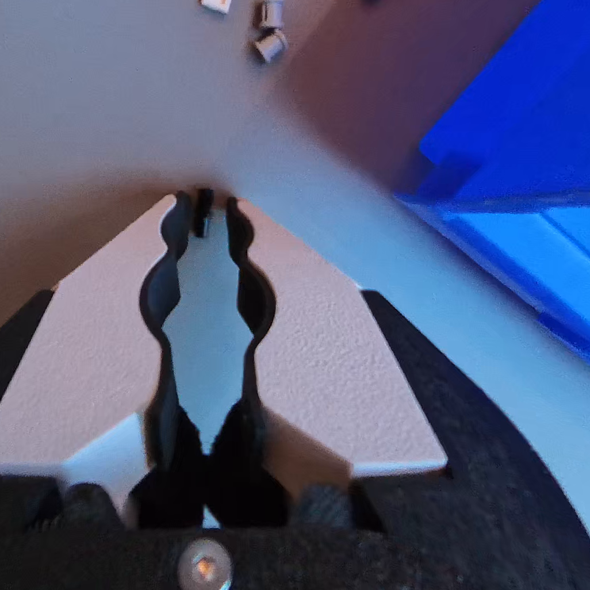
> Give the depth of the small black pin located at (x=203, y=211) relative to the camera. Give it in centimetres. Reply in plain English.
The camera is 14.8 cm from the small black pin located at (x=203, y=211).
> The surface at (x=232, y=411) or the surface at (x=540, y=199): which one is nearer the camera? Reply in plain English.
Looks like the surface at (x=540, y=199).
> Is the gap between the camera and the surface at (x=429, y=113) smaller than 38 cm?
yes
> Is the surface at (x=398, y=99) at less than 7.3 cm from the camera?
no
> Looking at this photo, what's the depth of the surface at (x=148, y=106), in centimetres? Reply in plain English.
13.3 cm, roughly.
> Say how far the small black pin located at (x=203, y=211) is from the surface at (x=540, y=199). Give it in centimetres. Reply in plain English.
Roughly 9.7 cm.
